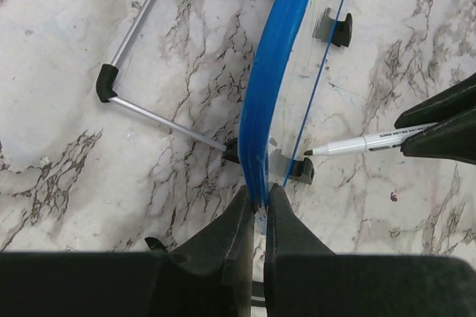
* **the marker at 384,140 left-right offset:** right 2.5 inches
